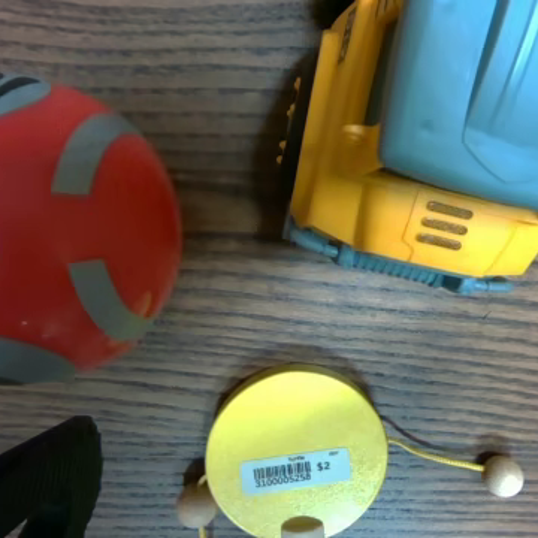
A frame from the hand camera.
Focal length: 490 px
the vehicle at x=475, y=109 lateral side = right
